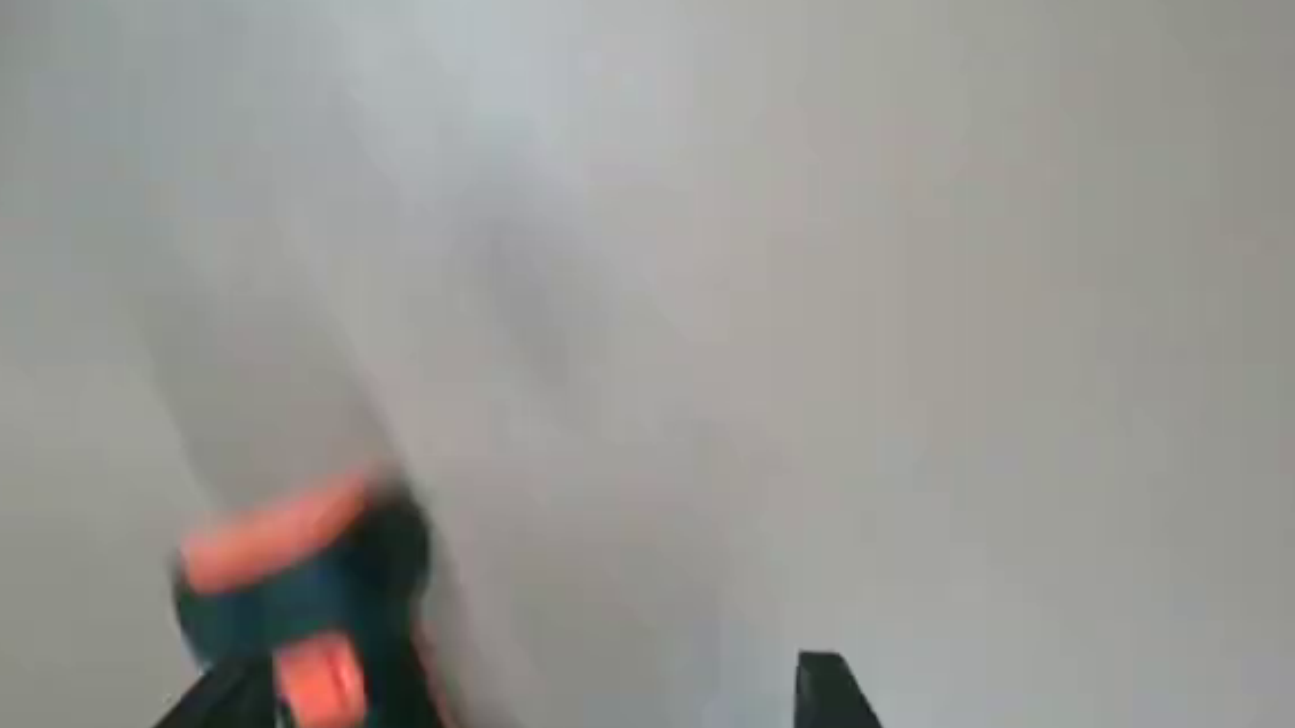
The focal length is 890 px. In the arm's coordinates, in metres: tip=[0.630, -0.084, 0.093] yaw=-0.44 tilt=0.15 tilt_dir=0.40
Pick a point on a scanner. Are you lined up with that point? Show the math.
Scanner: at (346, 697)
Where the gripper would land: (529, 555)
Offset right in the image ≈ -0.039 m
Offset up in the image ≈ -0.014 m
Image right, in the arm's axes = (cos(yaw), sin(yaw)) = (cos(-0.44), sin(-0.44)) = (0.905, -0.426)
Image up, in the arm's axes = (-sin(yaw), cos(yaw)) = (0.426, 0.905)
Move = offset right × image right + offset up × image up = -0.039 × (0.905, -0.426) + (-0.014) × (0.426, 0.905) = (-0.041, 0.004) m
Goal = tip + move = (0.630, -0.084) + (-0.041, 0.004) = (0.589, -0.080) m
Length of the move = √((-0.041)² + 0.004²) = 0.041 m
Lined up (within 0.02 m)? 0.041 ≥ 0.02, so no
